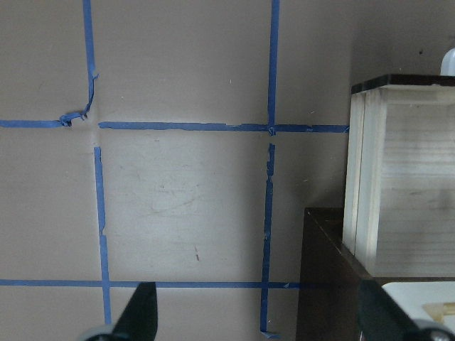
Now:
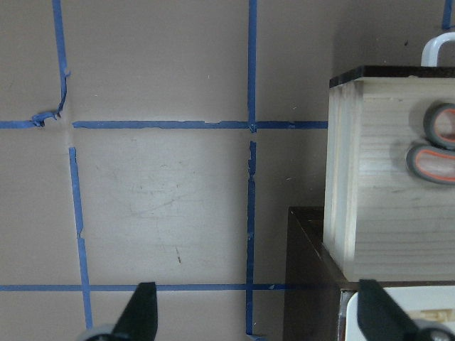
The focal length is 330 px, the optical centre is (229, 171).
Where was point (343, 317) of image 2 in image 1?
hidden
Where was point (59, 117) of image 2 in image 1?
[86, 118]
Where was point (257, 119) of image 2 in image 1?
[276, 123]
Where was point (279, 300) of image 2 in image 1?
[293, 299]
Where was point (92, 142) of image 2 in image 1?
[116, 142]
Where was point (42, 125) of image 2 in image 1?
[69, 125]
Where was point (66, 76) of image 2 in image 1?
[94, 78]
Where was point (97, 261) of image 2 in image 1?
[117, 258]
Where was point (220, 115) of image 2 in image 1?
[240, 118]
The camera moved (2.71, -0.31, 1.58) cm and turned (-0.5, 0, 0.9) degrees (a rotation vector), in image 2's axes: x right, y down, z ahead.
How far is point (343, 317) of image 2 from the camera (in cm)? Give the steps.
In image 1: hidden, so can't triangulate
Depth ≈ 25.9 cm
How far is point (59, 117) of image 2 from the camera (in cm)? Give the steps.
In image 1: (86, 118)
Lens distortion: small
With the camera's turn undone = (86, 118) rotated by (0.5, 0, -0.9) degrees = (85, 117)
Disparity in x = 85 − 59 = 26 px
Pixels from centre = 85 − 229 = -144 px
Depth = (focal length × move right − pixels from centre × move ahead) ÷ disparity = (330 × 2.71 − (-144) × 1.58) ÷ 26 = (894.3 − (-227.52)) ÷ 26 = 1121.82 ÷ 26 = 43.1 cm
